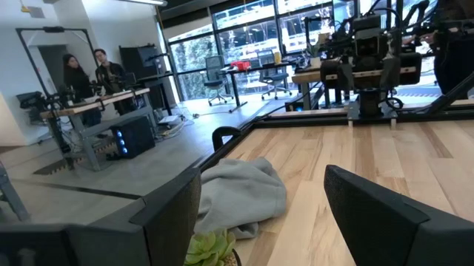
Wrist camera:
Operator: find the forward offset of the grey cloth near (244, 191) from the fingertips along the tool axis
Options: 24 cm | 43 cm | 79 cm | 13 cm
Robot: 24 cm
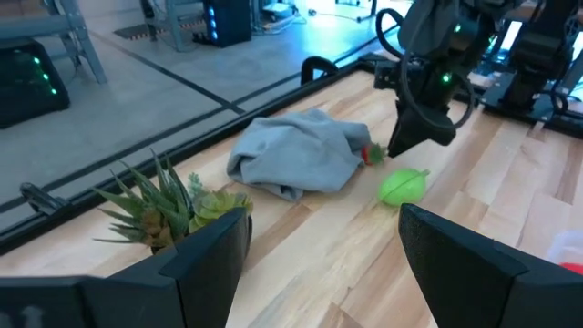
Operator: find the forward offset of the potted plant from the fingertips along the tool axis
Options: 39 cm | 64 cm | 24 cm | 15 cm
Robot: 15 cm
